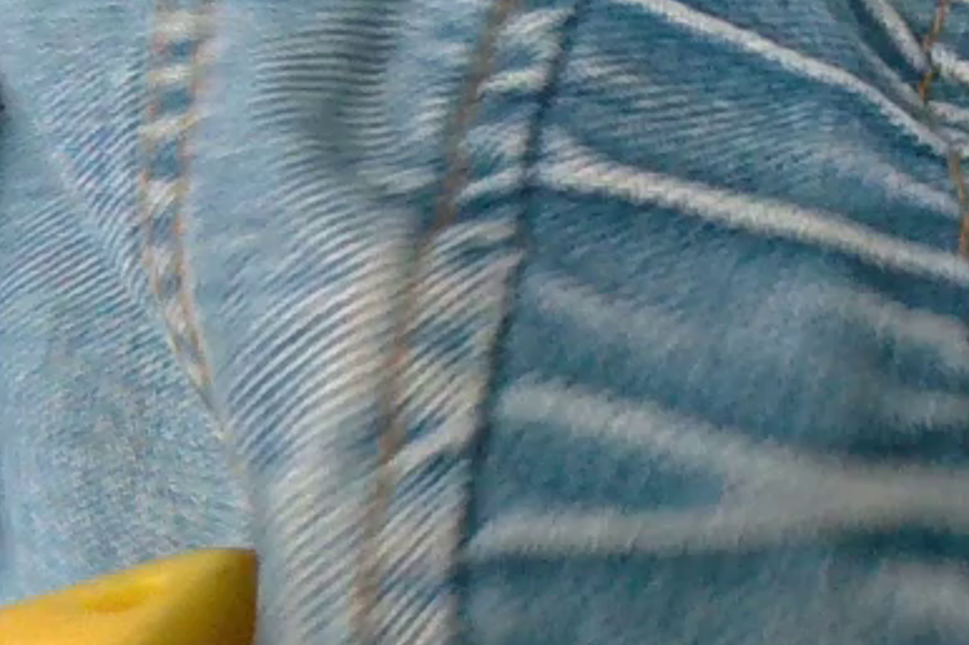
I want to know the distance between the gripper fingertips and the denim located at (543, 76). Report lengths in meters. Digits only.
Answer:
0.05
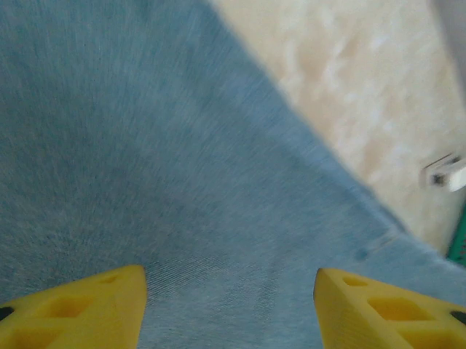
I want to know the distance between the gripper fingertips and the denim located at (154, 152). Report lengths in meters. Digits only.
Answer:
0.10
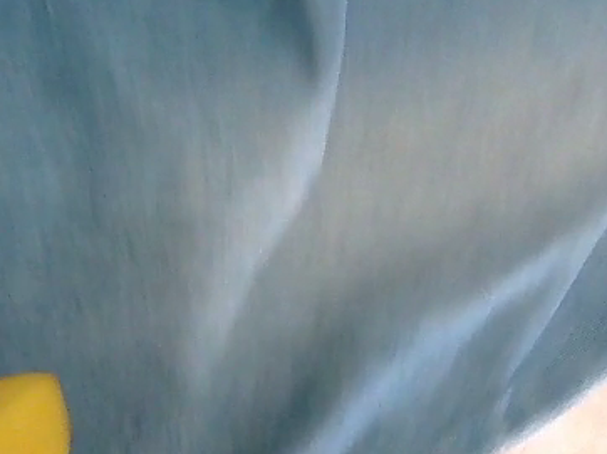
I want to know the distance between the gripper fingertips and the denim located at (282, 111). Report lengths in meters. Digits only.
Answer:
0.15
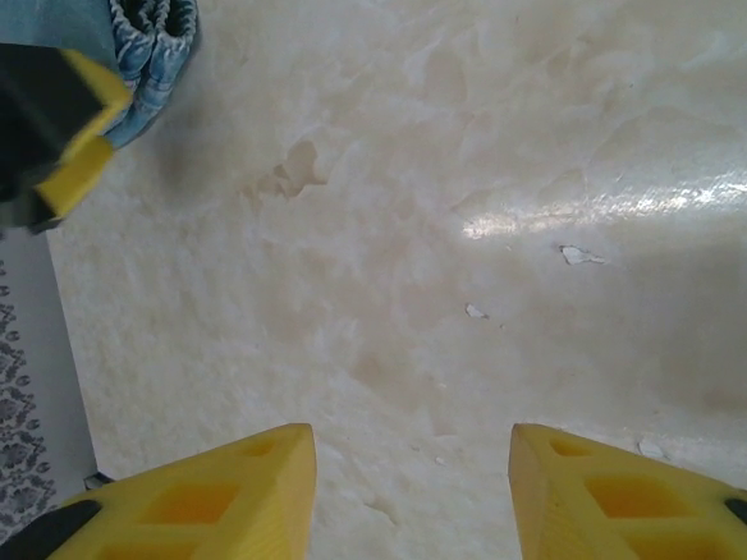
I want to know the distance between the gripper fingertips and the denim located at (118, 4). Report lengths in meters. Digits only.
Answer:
0.32
